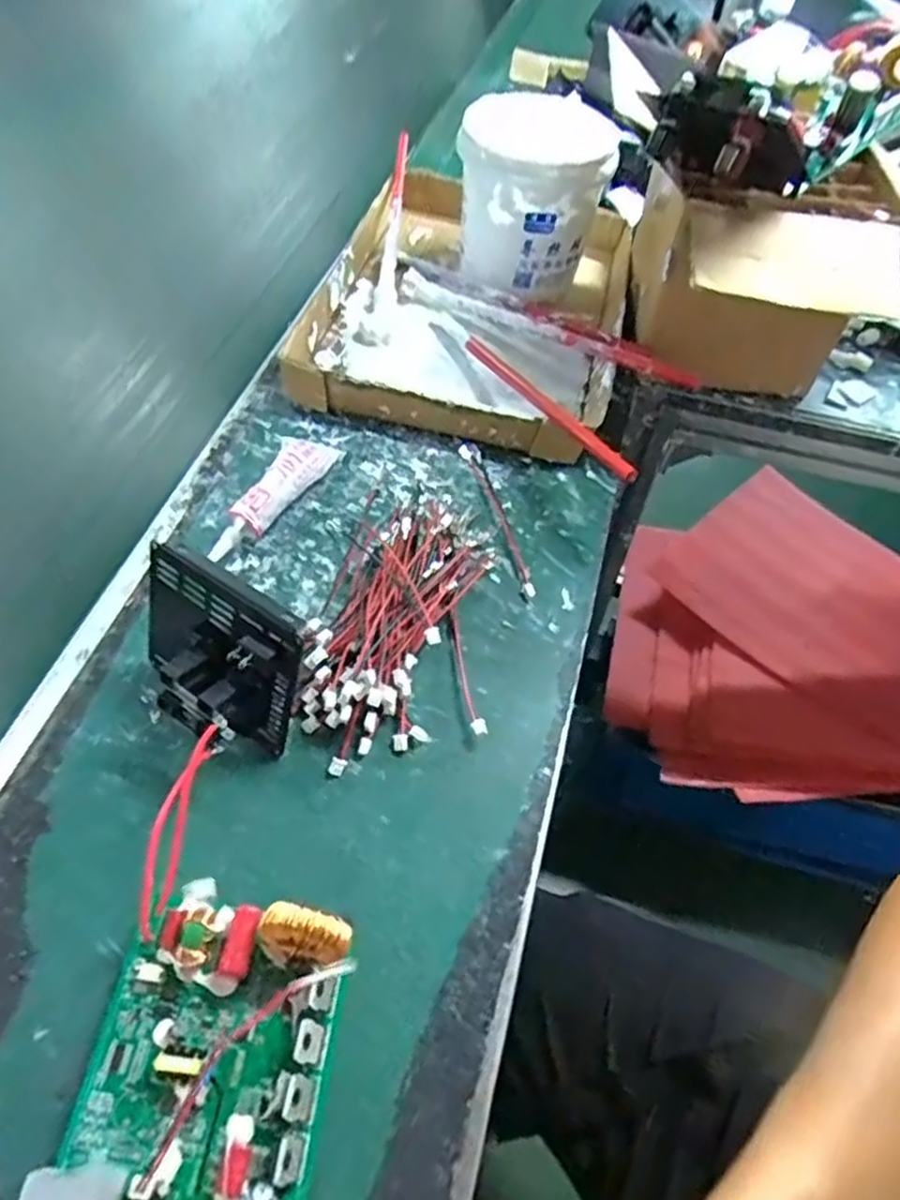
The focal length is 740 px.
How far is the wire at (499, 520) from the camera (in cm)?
50.2
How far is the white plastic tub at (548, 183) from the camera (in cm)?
62.6
